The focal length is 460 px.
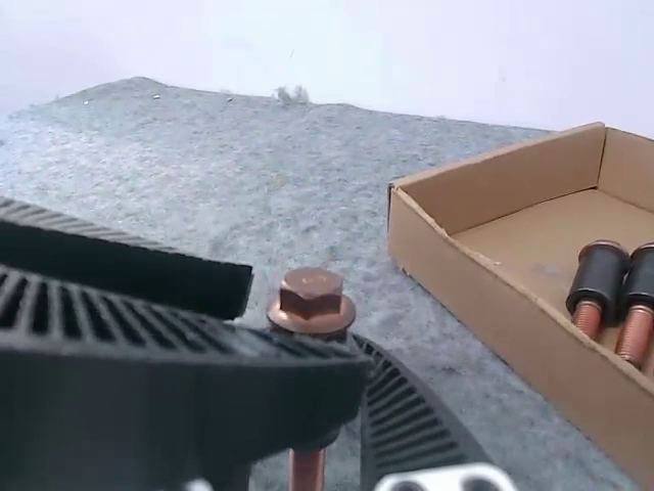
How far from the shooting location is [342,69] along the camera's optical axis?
452mm

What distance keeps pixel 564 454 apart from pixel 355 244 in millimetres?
143

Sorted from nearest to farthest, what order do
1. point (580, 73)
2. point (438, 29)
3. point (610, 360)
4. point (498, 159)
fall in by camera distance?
point (610, 360)
point (498, 159)
point (580, 73)
point (438, 29)

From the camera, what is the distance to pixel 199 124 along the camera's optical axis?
0.452m

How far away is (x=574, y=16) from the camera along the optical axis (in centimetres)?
33.4

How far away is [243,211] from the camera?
0.301 meters

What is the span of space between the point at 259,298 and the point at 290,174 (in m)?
0.141

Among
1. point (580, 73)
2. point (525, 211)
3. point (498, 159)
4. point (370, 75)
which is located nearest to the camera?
point (498, 159)

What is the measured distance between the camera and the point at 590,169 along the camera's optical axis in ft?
0.885

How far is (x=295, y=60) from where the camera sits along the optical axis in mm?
476

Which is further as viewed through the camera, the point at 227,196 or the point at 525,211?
the point at 227,196

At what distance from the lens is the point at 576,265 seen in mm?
227

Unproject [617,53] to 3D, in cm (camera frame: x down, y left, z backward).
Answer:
(-13.8, -20.2, -33.1)

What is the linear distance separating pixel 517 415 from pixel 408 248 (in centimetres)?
8.5

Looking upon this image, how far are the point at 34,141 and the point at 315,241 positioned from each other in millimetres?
338

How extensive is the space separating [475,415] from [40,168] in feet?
1.270

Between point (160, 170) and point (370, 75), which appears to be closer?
point (160, 170)

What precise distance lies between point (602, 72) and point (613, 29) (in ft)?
0.097

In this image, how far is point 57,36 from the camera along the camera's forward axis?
66.6 centimetres

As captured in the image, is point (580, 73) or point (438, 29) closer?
point (580, 73)

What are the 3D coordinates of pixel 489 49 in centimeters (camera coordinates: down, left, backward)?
(-15.9, -12.4, -37.4)

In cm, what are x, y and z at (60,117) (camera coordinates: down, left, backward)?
(-13.9, 29.7, -49.7)

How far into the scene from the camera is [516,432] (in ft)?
0.522
